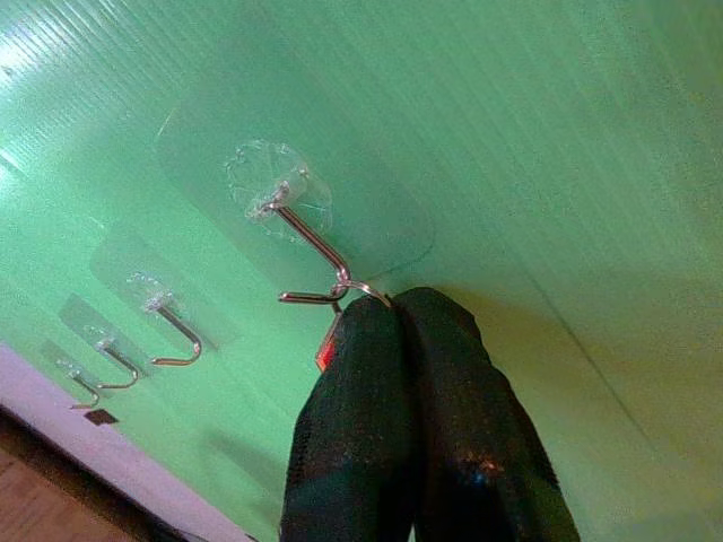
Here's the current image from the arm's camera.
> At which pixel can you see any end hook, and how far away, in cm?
(315, 242), 10 cm
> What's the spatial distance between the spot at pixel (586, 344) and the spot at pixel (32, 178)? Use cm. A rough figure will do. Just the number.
16
